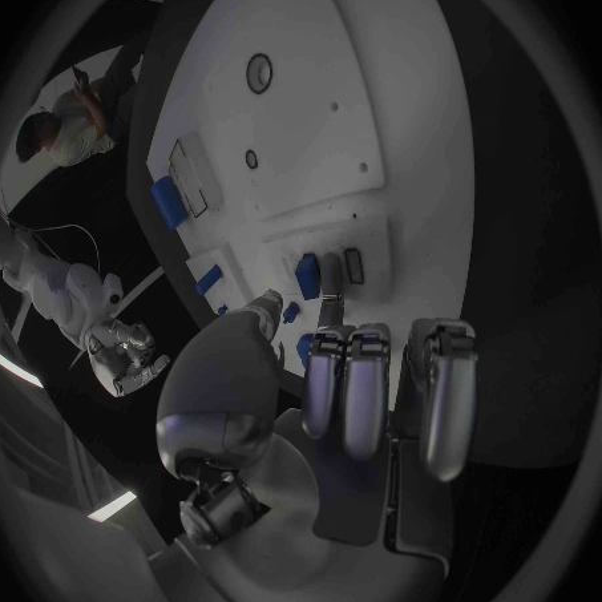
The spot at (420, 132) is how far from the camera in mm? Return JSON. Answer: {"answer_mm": 66}
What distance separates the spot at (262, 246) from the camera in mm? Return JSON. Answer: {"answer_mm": 167}
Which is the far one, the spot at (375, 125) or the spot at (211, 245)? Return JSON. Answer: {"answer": "spot at (211, 245)"}
